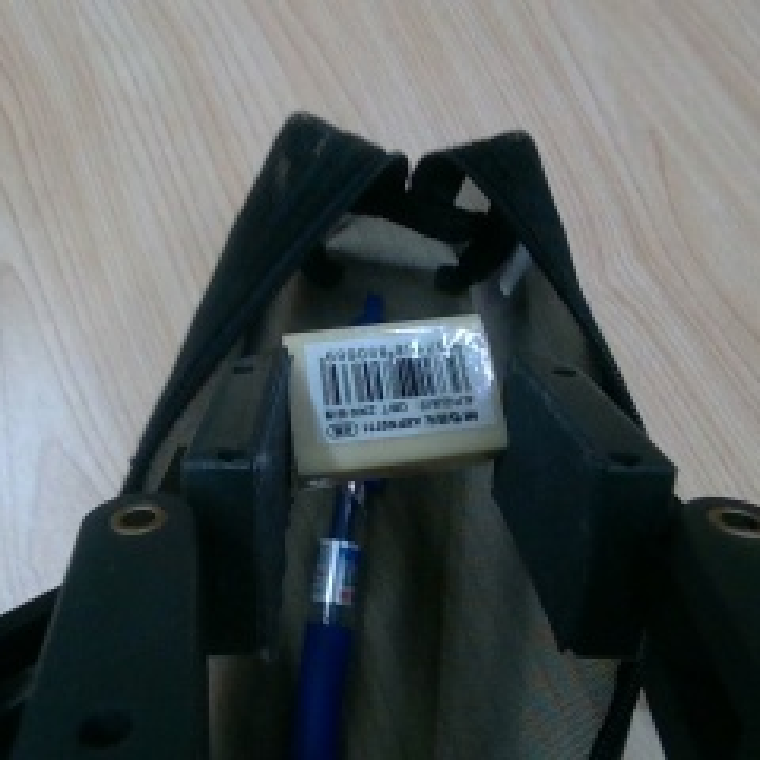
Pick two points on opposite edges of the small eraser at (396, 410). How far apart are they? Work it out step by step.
True size ≈ 2.3 cm
Endpoints: (387, 323), (403, 471)
Size in the image = √((403 - 387)² + (471 - 323)²) = 149 px
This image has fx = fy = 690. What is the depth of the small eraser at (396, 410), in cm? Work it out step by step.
Distance from the camera = focal length × true size / size in the image = 690 × 2.3 / 149 = 10.7 cm
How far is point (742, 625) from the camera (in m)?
0.056
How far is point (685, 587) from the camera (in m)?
0.065
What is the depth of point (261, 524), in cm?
7.5
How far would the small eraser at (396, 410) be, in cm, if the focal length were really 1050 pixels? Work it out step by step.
Distance from the camera = focal length × true size / size in the image = 1050 × 2.3 / 149 = 16.2 cm
